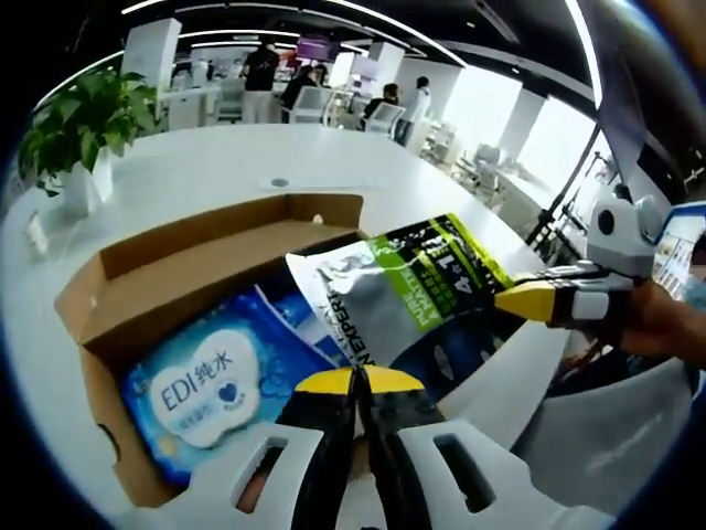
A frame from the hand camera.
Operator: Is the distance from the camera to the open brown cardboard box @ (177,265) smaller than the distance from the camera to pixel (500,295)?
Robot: no
